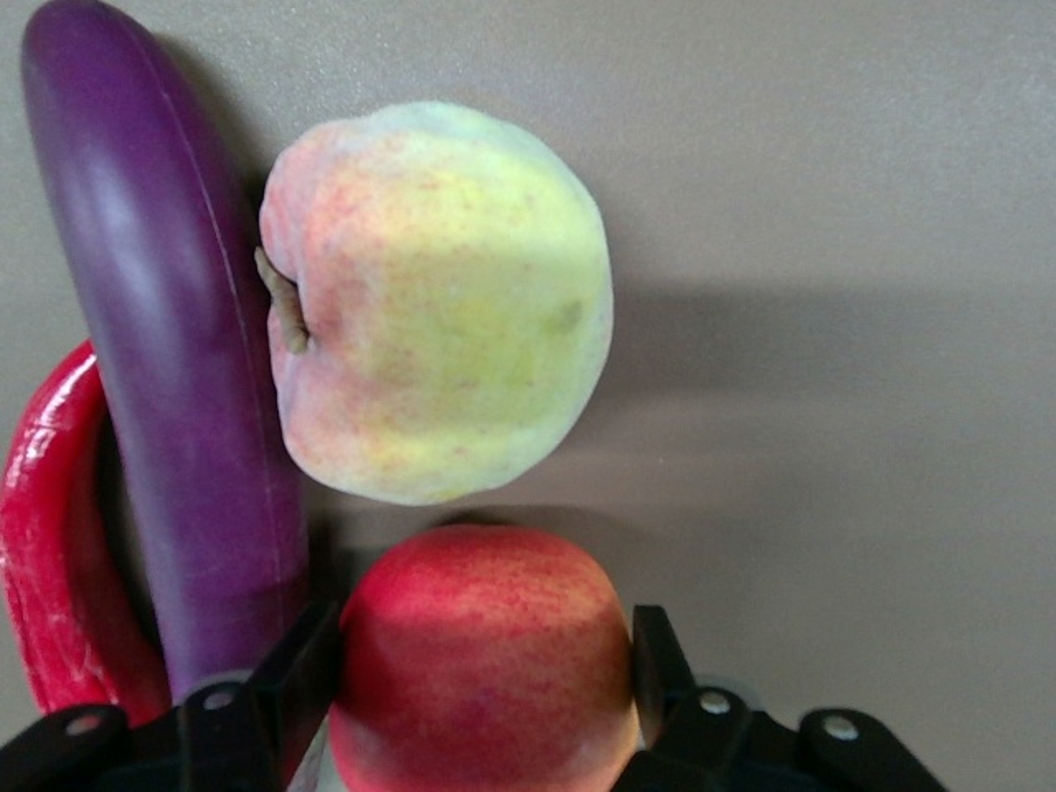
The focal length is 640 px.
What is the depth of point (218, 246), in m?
0.137
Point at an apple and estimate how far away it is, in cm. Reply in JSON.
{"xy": [434, 256], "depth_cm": 10.0}
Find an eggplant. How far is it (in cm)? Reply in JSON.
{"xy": [155, 221], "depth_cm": 13.1}
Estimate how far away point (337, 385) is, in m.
0.107
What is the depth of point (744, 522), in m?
0.190
